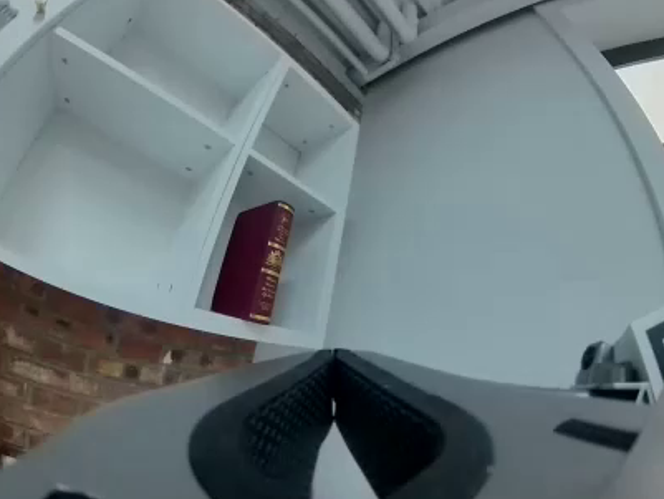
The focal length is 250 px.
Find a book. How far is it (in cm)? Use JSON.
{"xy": [255, 264], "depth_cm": 42.5}
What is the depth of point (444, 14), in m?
0.998
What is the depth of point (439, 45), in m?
1.199
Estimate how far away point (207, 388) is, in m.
0.068
